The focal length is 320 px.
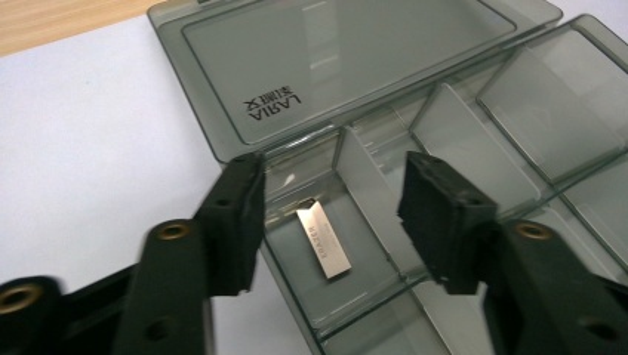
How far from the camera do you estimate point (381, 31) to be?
0.204m

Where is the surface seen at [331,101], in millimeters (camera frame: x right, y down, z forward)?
(10, -41, 176)

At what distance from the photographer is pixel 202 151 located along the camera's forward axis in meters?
0.168

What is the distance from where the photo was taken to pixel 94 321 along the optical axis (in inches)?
2.38

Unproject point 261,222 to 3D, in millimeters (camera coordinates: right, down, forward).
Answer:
(-15, 14, 97)

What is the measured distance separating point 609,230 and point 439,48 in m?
0.134

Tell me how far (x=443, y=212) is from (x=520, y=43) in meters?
0.122

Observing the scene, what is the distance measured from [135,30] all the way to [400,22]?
0.170m

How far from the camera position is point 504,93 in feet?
0.552

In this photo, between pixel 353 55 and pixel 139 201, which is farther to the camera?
pixel 353 55

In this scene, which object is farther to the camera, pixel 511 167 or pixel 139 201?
pixel 139 201

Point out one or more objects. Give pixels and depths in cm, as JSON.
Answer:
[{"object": "box", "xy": [476, 141], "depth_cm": 13.6}]

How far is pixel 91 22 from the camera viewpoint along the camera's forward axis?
22.8 cm

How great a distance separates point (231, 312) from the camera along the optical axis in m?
0.138

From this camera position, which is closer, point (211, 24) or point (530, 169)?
point (530, 169)

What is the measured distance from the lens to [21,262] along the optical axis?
0.141 m

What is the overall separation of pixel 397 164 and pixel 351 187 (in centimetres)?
3.2

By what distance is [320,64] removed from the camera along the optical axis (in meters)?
0.189
